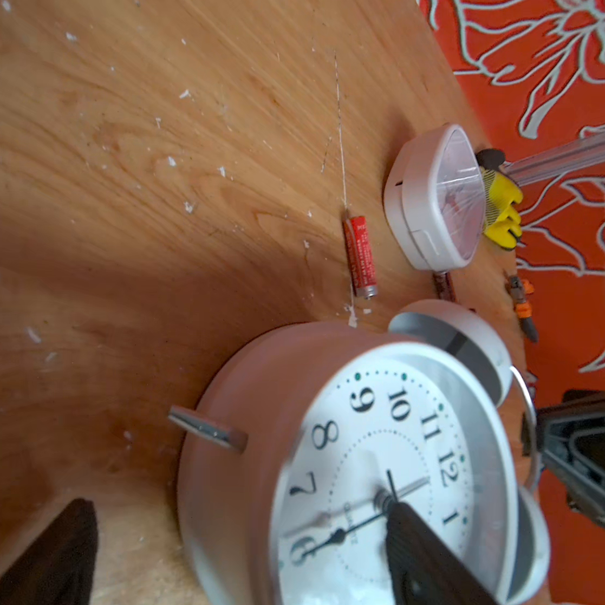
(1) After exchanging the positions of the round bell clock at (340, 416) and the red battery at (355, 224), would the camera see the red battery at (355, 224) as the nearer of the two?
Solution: yes
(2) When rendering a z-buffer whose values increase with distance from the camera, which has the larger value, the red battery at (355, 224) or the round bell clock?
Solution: the red battery
